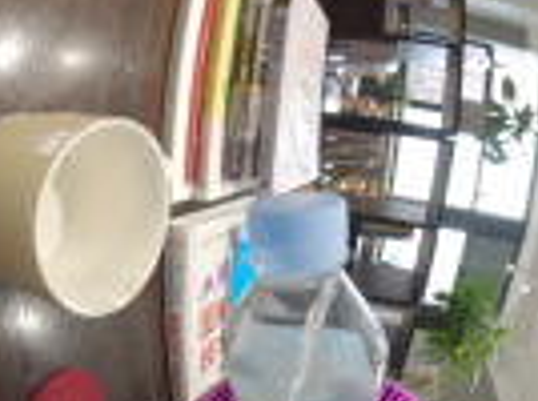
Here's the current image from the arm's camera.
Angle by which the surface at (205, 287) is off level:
0 degrees
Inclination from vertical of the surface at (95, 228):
5 degrees
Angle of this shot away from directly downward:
71 degrees
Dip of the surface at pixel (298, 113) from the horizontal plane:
2 degrees
